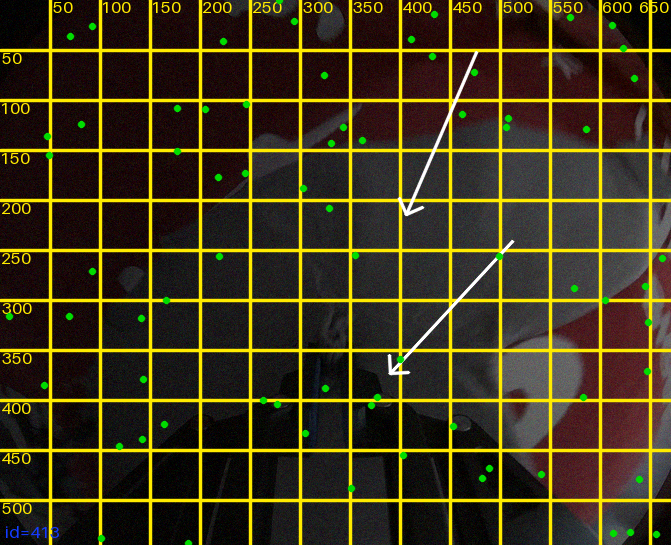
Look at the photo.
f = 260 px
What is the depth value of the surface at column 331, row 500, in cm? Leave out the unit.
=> 10.3
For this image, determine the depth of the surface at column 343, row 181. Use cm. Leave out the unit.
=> 14.5
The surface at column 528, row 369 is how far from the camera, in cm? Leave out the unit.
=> 9.6
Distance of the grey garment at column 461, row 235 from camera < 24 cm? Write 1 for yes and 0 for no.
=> 1
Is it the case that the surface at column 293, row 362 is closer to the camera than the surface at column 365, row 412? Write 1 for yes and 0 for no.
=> 0
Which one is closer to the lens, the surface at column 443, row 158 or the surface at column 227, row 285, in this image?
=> surface at column 443, row 158
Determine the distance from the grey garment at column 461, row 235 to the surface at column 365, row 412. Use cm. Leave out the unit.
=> 9.4
